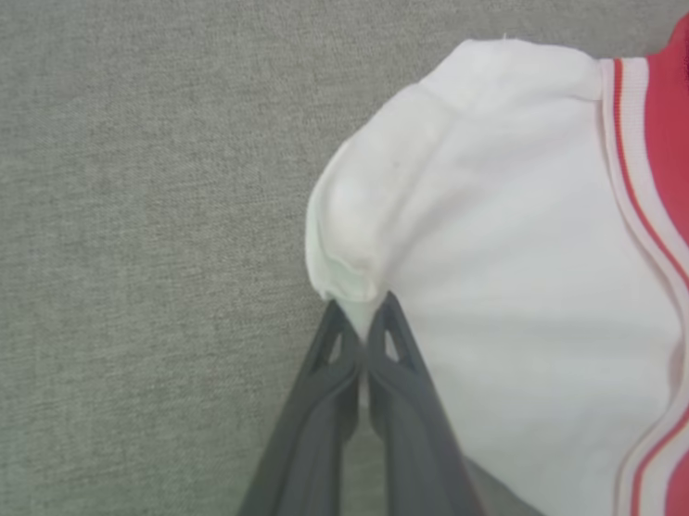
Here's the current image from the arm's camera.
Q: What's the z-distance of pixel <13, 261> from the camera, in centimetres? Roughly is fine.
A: 14 centimetres
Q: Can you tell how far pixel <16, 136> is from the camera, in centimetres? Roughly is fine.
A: 16 centimetres
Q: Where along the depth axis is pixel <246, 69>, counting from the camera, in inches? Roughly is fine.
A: 7 inches
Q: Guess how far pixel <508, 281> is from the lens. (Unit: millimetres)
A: 141 millimetres
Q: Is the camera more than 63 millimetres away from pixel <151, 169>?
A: yes
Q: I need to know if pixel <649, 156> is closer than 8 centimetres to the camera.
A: no
